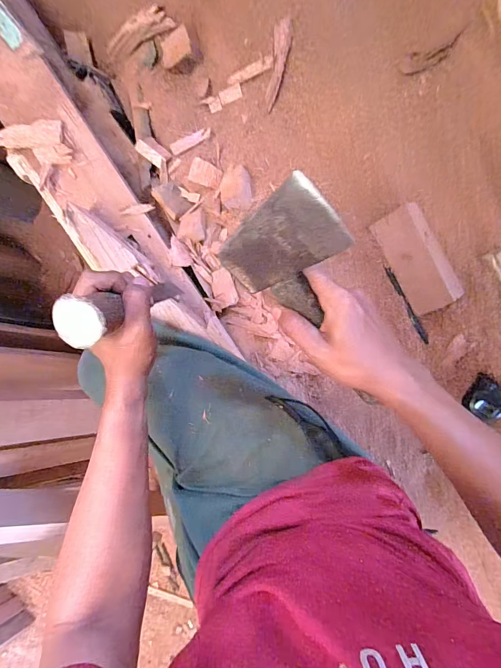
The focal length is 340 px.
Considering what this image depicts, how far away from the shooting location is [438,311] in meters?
0.558

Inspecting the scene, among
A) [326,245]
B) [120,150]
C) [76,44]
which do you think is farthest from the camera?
[76,44]

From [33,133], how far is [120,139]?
0.494 ft

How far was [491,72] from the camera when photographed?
0.585 m

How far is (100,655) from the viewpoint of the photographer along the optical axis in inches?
11.23

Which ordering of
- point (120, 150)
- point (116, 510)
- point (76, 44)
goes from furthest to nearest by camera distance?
point (76, 44)
point (120, 150)
point (116, 510)

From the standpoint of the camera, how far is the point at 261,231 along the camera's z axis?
0.265 meters

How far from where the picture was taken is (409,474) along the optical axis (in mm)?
620

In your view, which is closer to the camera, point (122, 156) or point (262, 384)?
point (262, 384)

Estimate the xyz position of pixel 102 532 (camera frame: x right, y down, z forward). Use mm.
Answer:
(-137, 184, 315)

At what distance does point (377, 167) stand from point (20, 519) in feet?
4.475

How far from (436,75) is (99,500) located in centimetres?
77.8

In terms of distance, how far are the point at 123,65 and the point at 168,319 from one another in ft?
2.046

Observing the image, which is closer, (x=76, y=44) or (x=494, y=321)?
(x=494, y=321)

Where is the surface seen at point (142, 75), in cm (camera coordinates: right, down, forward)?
(-23.1, -55.3, 72.9)

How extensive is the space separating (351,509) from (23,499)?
1123 millimetres

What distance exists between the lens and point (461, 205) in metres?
0.541

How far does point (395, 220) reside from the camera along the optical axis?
1.821ft

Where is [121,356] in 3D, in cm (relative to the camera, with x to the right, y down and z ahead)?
(-11.9, 2.1, 31.3)

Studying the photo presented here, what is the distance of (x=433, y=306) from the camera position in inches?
21.82

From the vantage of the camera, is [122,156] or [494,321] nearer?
[494,321]

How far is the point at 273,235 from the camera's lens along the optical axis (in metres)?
0.262

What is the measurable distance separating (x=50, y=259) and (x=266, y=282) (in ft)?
3.862
